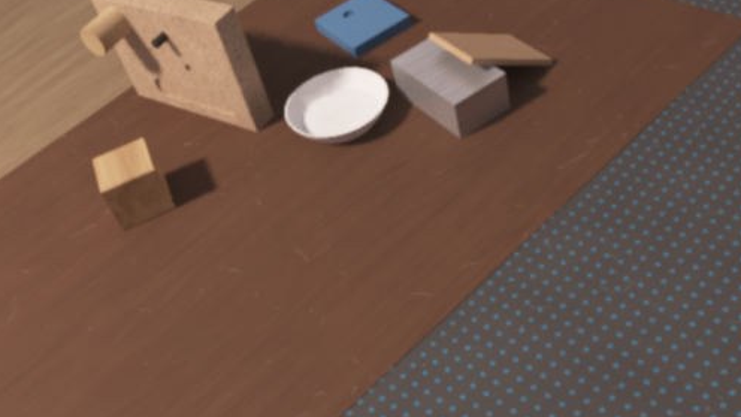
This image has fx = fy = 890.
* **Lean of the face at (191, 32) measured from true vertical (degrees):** 0
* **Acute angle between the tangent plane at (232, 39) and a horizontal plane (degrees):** 90
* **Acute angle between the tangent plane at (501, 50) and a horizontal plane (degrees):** 31
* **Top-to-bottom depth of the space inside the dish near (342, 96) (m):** 0.015
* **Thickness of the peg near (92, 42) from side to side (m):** 0.028
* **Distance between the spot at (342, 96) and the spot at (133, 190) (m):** 0.200
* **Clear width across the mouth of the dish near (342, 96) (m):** 0.086
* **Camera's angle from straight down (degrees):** 46
